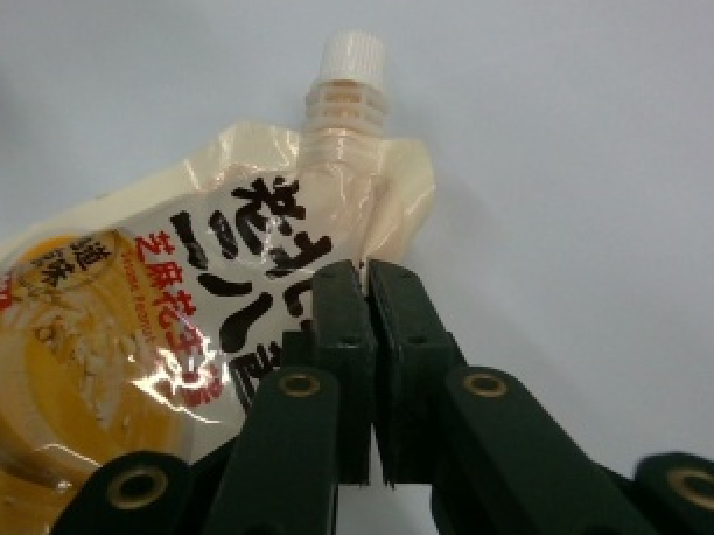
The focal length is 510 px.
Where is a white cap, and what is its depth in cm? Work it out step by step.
Position in the image: (351, 54)
Opposite edges: (324, 55), (384, 62)
Size in the image = sqrt((384 - 324)^2 + (62 - 55)^2) = 60 px
True size ≈ 1.5 cm
Distance from the camera = focal length * true size / size in the image = 510 * 1.5 / 60 = 12.8 cm
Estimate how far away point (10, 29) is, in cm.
17.8
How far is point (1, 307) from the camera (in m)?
0.112
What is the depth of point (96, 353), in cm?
10.8
